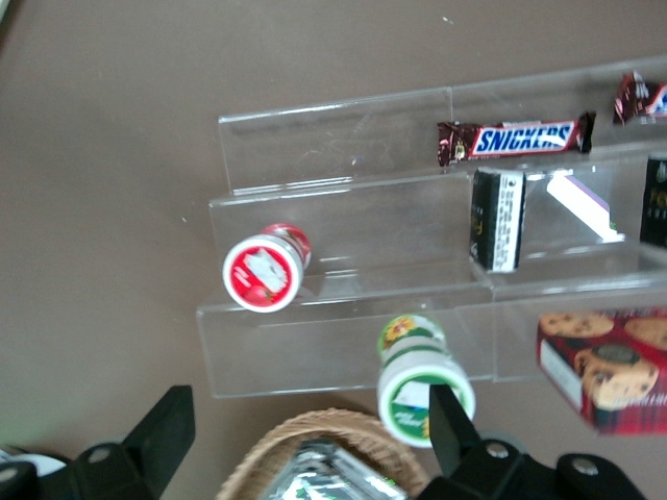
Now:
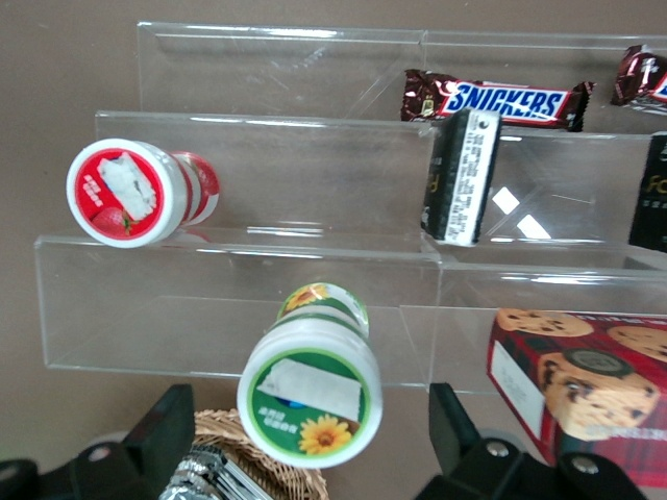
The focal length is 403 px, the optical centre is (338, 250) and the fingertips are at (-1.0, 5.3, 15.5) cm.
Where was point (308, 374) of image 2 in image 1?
[423, 389]
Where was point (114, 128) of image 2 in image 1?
[224, 213]
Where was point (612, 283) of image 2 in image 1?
[627, 286]
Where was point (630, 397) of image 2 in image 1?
[639, 377]
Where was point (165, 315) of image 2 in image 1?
[294, 351]
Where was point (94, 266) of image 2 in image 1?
[240, 323]
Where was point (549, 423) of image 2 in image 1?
[586, 400]
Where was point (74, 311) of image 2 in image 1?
[230, 357]
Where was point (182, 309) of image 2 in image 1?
[306, 345]
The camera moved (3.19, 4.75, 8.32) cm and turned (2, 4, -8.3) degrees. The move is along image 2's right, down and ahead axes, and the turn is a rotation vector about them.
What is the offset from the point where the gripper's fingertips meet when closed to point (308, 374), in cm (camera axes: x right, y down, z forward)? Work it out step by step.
Same point in image 1: (423, 389)
Lens distortion: small
Without the rotation = (423, 389) rotated by (-2, -4, 8.3) degrees = (373, 412)
Parallax in x = 373 - 308 = 65 px
Pixels from centre = 373 - 338 = 35 px
Depth = (focal length * move right - pixels from centre * move ahead) / parallax = (403 * 3.19 - 35 * 8.32) / 65 = (1285.57 - 291.2) / 65 = 994.37 / 65 = 15.3 cm
Right of the camera = (x - centre x) * depth / focal length = (308 - 338) * 15.3 / 403 = -1.1 cm
Down from the camera = (y - centre y) * depth / focal length = (374 - 250) * 15.3 / 403 = 4.7 cm
From the fingertips = (right, down, depth) - fingertips = (-1.1, 4.7, 15.3) - (-1.0, 5.3, 15.5) = (-0.1, -0.6, -0.2) cm
Would closing now pinch that exact spot? yes
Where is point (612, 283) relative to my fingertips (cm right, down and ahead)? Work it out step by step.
Same point in image 1: (627, 286)
Lens distortion: small
Without the rotation = (627, 286) rotated by (-2, -4, 8.3) degrees = (579, 336)
Parallax in y = 336 - 283 = 53 px
Pixels from centre = 336 - 250 = 86 px
Depth = (focal length * move down - pixels from centre * move ahead) / parallax = (403 * 4.75 - 86 * 8.32) / 53 = (1914.25 - 715.52) / 53 = 1198.73 / 53 = 22.6 cm
Right of the camera: about 15.6 cm
Down from the camera: about 1.9 cm
From the fingertips = (right, down, depth) - fingertips = (15.6, 1.9, 22.6) - (-1.0, 5.3, 15.5) = (16.6, -3.4, 7.1) cm
Would closing now pinch that exact spot? no
